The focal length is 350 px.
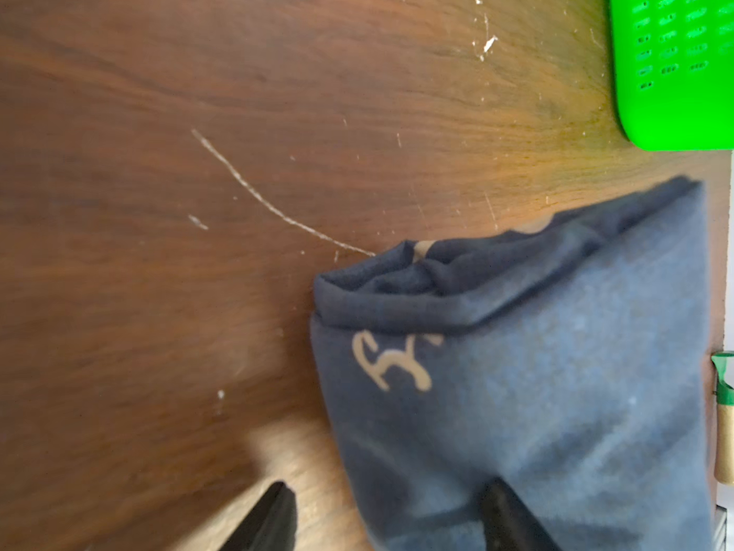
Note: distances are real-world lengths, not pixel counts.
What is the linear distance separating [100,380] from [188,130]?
2.23 inches

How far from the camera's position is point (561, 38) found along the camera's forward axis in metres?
0.181

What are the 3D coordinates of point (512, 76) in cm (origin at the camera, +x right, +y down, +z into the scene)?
(6.7, -8.5, 15.8)

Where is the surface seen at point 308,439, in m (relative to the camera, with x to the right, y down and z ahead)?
(-0.018, 0.048, 0.111)

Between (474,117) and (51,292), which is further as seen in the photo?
(474,117)

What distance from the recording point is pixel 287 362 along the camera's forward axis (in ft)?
0.345

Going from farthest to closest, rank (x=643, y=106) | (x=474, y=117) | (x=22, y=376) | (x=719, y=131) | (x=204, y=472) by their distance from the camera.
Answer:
(x=643, y=106) > (x=719, y=131) > (x=474, y=117) > (x=204, y=472) > (x=22, y=376)

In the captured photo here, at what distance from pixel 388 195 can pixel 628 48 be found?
0.646 feet

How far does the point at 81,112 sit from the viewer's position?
0.076 metres

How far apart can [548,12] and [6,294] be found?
0.227 metres

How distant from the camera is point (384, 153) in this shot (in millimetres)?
119

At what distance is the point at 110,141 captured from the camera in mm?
79

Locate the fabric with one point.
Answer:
[533, 382]

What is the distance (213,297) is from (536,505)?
9.7cm

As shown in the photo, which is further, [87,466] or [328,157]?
[328,157]

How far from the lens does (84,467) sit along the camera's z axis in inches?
3.15

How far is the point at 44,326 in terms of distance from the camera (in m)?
0.075

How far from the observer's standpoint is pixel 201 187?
89 mm
